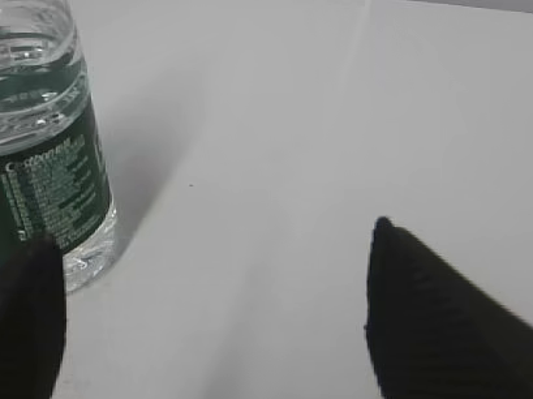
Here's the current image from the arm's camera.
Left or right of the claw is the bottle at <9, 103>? For the bottle at <9, 103>, it's left.
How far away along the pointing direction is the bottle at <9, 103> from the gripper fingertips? 0.089m more.
